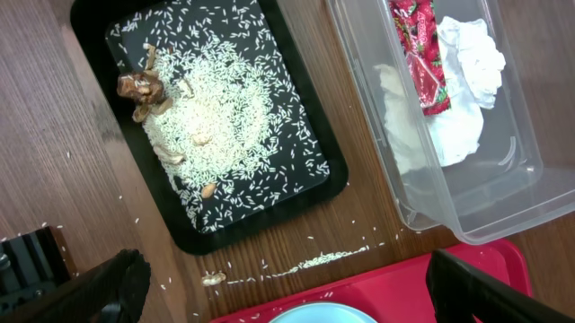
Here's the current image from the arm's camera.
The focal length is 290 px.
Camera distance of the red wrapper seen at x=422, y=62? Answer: 12 in
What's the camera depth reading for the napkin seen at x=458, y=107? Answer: 12 in
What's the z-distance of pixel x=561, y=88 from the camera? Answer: 14 in
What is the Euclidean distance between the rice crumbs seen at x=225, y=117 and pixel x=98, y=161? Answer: 6 in
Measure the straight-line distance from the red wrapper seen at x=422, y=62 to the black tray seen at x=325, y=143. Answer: 5 in
